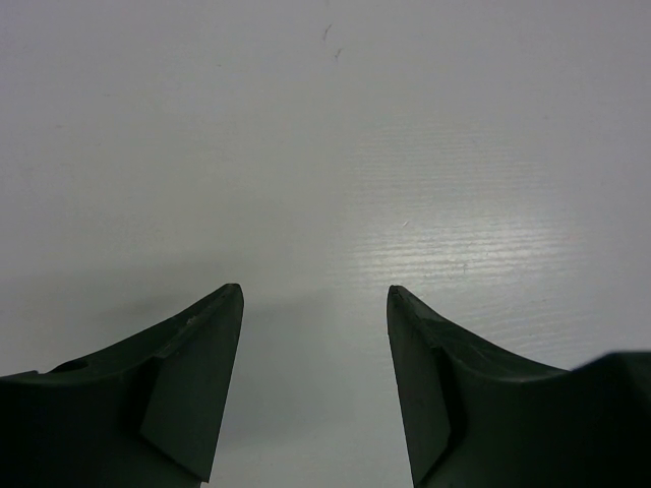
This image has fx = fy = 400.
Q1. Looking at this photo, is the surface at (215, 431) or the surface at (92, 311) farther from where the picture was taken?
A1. surface at (92, 311)

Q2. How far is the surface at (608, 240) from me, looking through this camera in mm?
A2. 251

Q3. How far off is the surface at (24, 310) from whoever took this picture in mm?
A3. 227

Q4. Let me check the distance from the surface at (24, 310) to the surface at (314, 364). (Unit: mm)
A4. 169

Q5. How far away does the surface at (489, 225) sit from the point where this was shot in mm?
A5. 247

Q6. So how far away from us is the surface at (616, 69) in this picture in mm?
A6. 263

